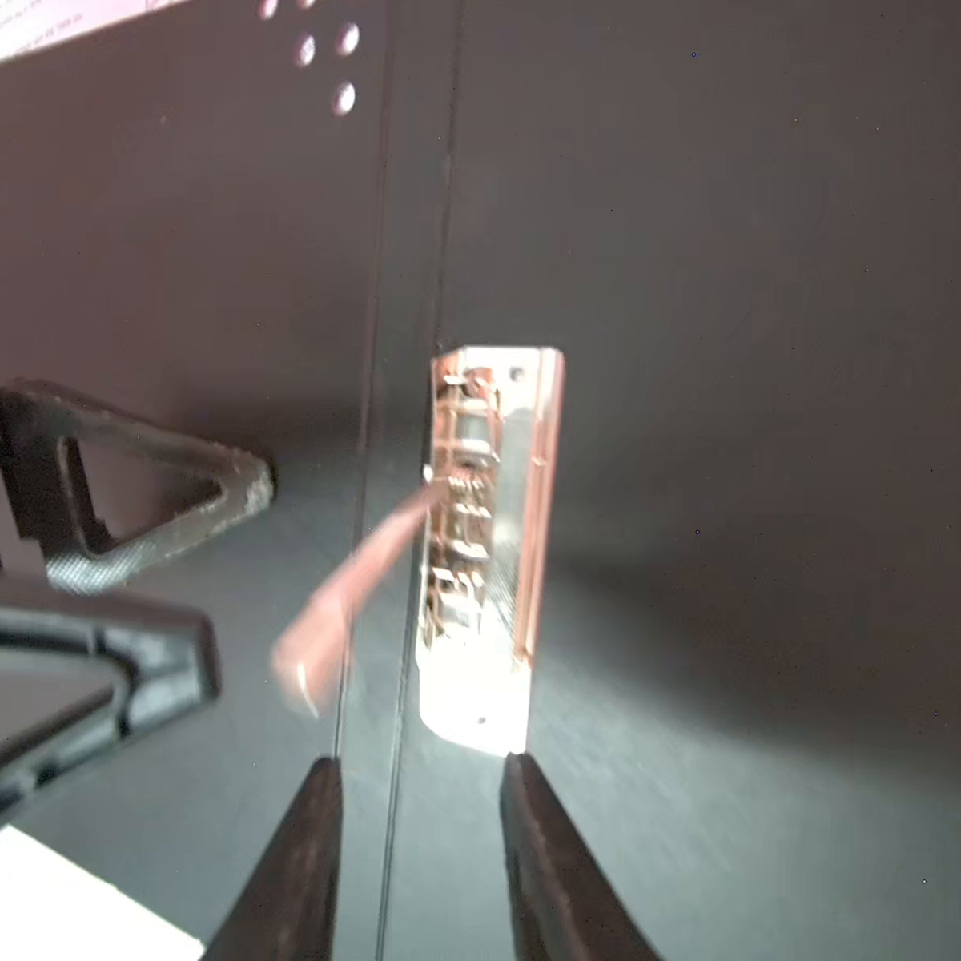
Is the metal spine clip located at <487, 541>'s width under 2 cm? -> No
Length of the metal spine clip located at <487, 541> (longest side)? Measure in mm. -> 105 mm
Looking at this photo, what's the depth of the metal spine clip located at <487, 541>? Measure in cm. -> 14.7 cm
